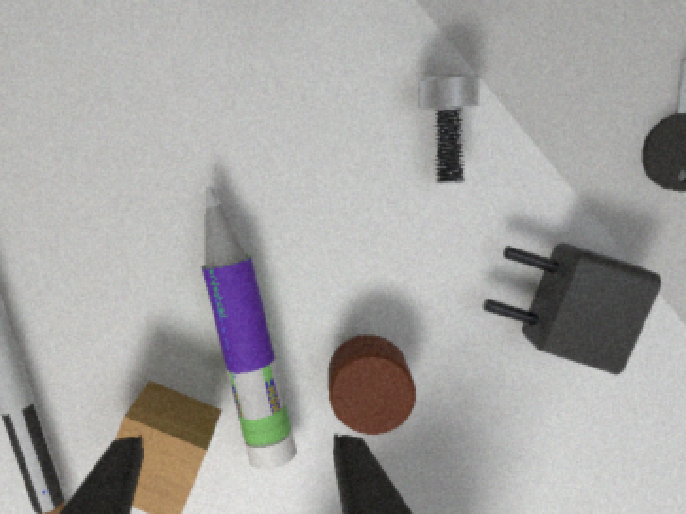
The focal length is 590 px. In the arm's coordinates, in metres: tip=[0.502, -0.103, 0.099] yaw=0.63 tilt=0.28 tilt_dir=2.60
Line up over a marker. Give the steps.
Marker: pixel (246, 342)
Spot straight below the gripper: (277, 302)
Offset right in the image ~ -0.009 m
Offset up in the image ~ -0.009 m
Image right, in the arm's axes = (cos(yaw), sin(yaw)) = (cos(0.63), sin(0.63)) = (0.808, 0.589)
Image up, in the arm's axes = (-sin(yaw), cos(yaw)) = (-0.589, 0.808)
Move = offset right * image right + offset up * image up = -0.009 * (0.808, 0.589) + (-0.009) * (-0.589, 0.808) = (-0.002, -0.013) m
New position = tip + move = (0.502, -0.103) + (-0.002, -0.013) = (0.500, -0.116) m
Distance to move = sqrt((-0.002)**2 + (-0.013)**2) = 0.013 m
Lined up already (within 0.02 m)? 0.013 < 0.02, so yes
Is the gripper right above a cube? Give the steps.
Cube: pixel (169, 446)
Spot straight below the gripper: (277, 302)
Offset right in the image ~ -0.033 m
Offset up in the image ~ -0.042 m
Image right, in the arm's axes = (cos(yaw), sin(yaw)) = (cos(0.63), sin(0.63)) = (0.808, 0.589)
Image up, in the arm's axes = (-sin(yaw), cos(yaw)) = (-0.589, 0.808)
Move = offset right * image right + offset up * image up = -0.033 * (0.808, 0.589) + (-0.042) * (-0.589, 0.808) = (-0.002, -0.053) m
New position = tip + move = (0.502, -0.103) + (-0.002, -0.053) = (0.500, -0.156) m
Distance to move = sqrt((-0.002)**2 + (-0.053)**2) = 0.053 m
Lined up (within 0.02 m)? 0.053 >= 0.02, so no
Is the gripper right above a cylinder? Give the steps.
Cylinder: pixel (371, 384)
Spot straight below the gripper: (277, 302)
Offset right in the image ~ 0.033 m
Offset up in the image ~ -0.022 m
Image right, in the arm's axes = (cos(yaw), sin(yaw)) = (cos(0.63), sin(0.63)) = (0.808, 0.589)
Image up, in the arm's axes = (-sin(yaw), cos(yaw)) = (-0.589, 0.808)
Move = offset right * image right + offset up * image up = 0.033 * (0.808, 0.589) + (-0.022) * (-0.589, 0.808) = (0.040, 0.002) m
New position = tip + move = (0.502, -0.103) + (0.040, 0.002) = (0.542, -0.101) m
Distance to move = sqrt(0.040**2 + 0.002**2) = 0.040 m
Lined up (within 0.02 m)? 0.040 >= 0.02, so no
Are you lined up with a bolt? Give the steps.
Bolt: pixel (448, 104)
Spot straight below the gripper: (277, 302)
Offset right in the image ~ 0.054 m
Offset up in the image ~ 0.069 m
Image right, in the arm's axes = (cos(yaw), sin(yaw)) = (cos(0.63), sin(0.63)) = (0.808, 0.589)
Image up, in the arm's axes = (-sin(yaw), cos(yaw)) = (-0.589, 0.808)
Move = offset right * image right + offset up * image up = 0.054 * (0.808, 0.589) + 0.069 * (-0.589, 0.808) = (0.003, 0.088) m
New position = tip + move = (0.502, -0.103) + (0.003, 0.088) = (0.505, -0.015) m
Distance to move = sqrt(0.003**2 + 0.088**2) = 0.088 m
Lined up (within 0.02 m)? 0.088 >= 0.02, so no
